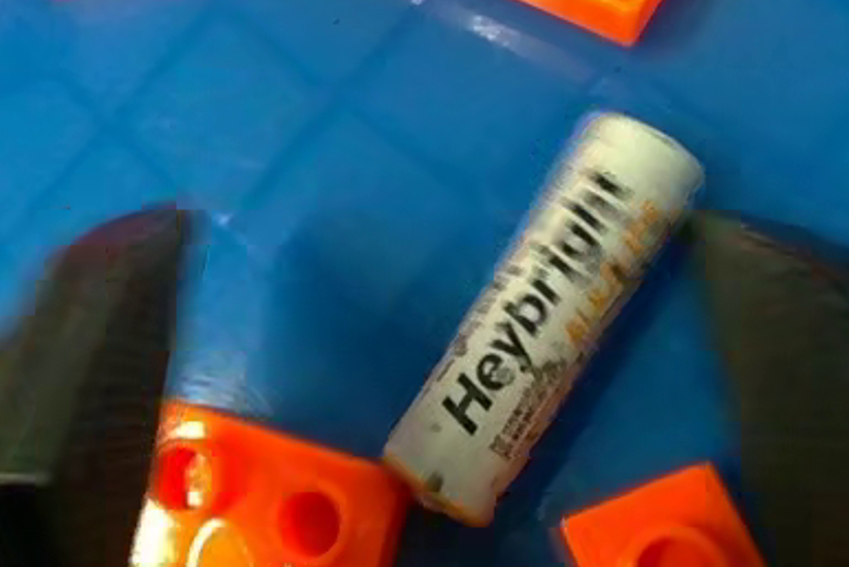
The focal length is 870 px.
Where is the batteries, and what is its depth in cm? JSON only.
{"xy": [552, 309], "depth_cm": 9.6}
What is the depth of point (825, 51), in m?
0.10
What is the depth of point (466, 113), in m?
0.12
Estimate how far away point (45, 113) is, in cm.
13.6
